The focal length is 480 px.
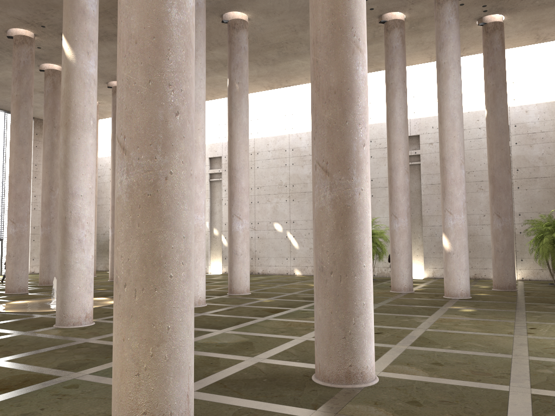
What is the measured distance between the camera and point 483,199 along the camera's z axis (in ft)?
76.2

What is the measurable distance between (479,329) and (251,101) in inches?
887

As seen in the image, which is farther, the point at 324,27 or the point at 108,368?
the point at 108,368

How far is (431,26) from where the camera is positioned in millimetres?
19407

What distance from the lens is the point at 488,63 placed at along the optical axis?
60.9 feet

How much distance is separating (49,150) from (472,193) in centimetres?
2042

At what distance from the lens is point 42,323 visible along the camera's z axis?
11.3m

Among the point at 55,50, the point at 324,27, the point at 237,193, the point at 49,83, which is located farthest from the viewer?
the point at 49,83

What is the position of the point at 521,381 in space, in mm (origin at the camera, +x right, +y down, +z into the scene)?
(3182, 2257, 6264)

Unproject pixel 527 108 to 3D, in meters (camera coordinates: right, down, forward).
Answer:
(11.75, -4.71, 22.62)

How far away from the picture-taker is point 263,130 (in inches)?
1142

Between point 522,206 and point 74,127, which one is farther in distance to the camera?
point 522,206

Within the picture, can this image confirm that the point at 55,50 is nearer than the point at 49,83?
Yes

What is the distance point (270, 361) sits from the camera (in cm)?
744

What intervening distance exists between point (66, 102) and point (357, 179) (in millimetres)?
7940

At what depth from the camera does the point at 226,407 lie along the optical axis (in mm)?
5381

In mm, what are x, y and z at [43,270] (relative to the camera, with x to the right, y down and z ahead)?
(-10871, 2903, 22290)

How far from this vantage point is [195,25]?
14.7 m

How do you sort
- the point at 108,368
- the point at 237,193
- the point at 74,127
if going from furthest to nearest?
the point at 237,193 > the point at 74,127 > the point at 108,368

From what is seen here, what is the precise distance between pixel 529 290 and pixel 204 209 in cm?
1233

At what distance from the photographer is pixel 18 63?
19.2 meters

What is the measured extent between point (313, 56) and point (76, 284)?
758cm

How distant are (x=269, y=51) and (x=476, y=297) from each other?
44.4ft
